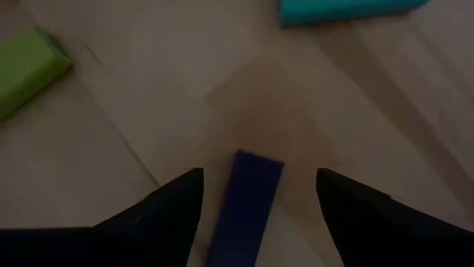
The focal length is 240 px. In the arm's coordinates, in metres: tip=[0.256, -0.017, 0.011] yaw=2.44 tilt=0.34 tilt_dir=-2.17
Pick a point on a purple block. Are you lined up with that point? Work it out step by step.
Purple block: at (248, 200)
Going straight down, the gripper lands at: (260, 170)
Gap right in the image ≈ -0.006 m
Gap up in the image ≈ -0.015 m
Image right, in the arm's axes = (cos(yaw), sin(yaw)) = (cos(2.44), sin(2.44)) = (-0.764, 0.645)
Image up, in the arm's axes = (-sin(yaw), cos(yaw)) = (-0.645, -0.764)
Move = gap right × image right + gap up × image up = -0.006 × (-0.764, 0.645) + (-0.015) × (-0.645, -0.764) = (0.014, 0.008) m
New position = tip + move = (0.256, -0.017) + (0.014, 0.008) = (0.270, -0.009) m
Distance to move = √(0.014² + 0.008²) = 0.016 m
Lined up (within 0.02 m)? 0.016 < 0.02, so yes
